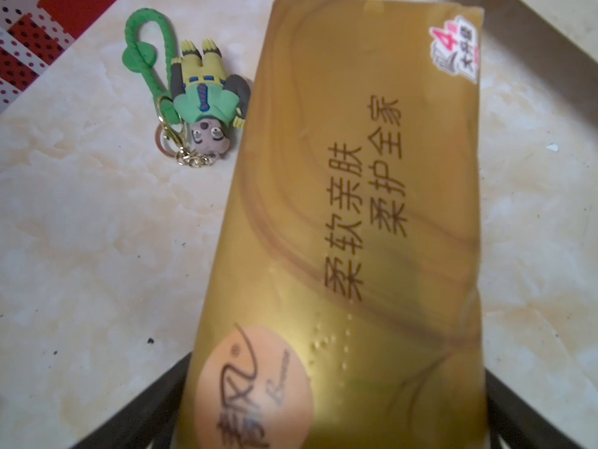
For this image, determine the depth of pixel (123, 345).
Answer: 146 mm
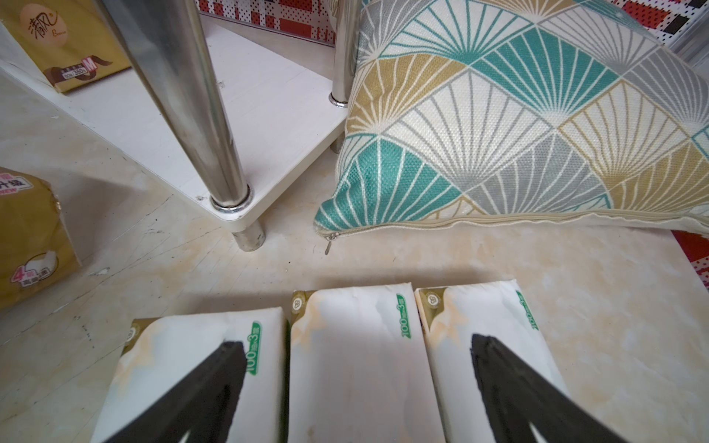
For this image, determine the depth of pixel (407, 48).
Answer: 186 mm
